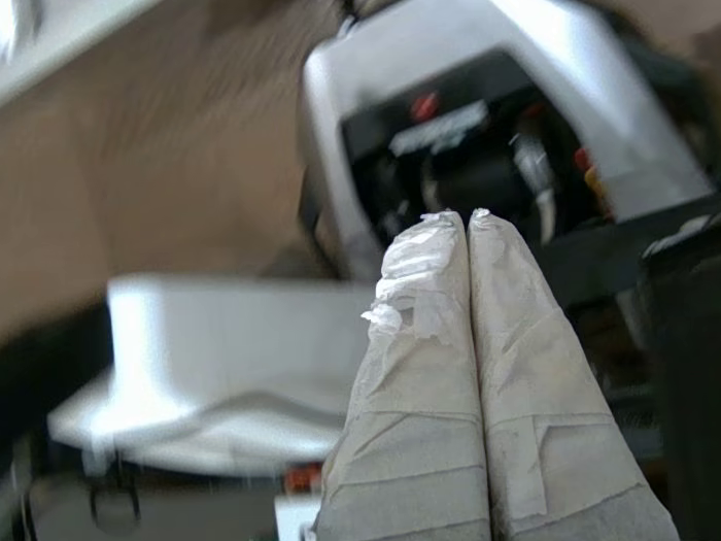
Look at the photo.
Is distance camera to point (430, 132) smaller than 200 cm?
yes

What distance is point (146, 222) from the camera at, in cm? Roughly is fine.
151 cm

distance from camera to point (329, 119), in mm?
880 mm

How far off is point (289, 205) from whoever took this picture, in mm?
1298 mm

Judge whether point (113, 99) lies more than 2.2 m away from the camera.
no

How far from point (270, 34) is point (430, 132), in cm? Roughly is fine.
44 cm

